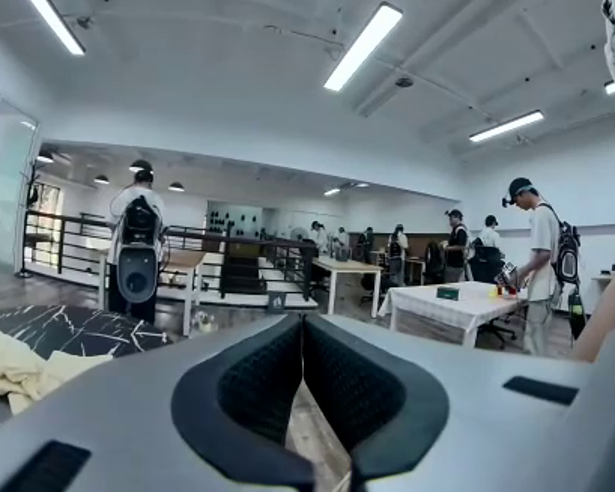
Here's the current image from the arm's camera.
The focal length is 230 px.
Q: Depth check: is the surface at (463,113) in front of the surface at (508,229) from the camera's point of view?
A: yes
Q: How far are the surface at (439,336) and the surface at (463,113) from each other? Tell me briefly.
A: It comes to 4.11 meters.
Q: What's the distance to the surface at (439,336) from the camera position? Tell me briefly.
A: Its depth is about 2.95 meters.
